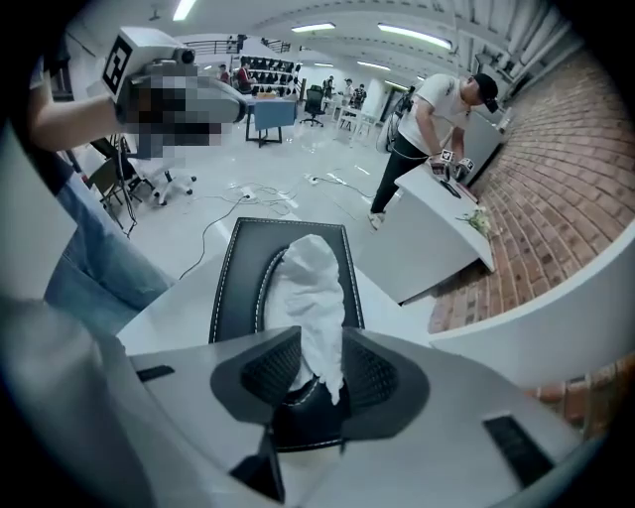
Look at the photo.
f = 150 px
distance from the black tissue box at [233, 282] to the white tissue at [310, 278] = 0.06m
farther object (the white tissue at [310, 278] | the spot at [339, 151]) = the spot at [339, 151]
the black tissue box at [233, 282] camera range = 0.11m
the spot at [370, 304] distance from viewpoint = 0.22m
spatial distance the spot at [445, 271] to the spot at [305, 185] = 1.55m
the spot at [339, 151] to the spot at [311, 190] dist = 1.46m
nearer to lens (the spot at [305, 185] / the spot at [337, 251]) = the spot at [337, 251]
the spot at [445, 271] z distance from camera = 0.61m
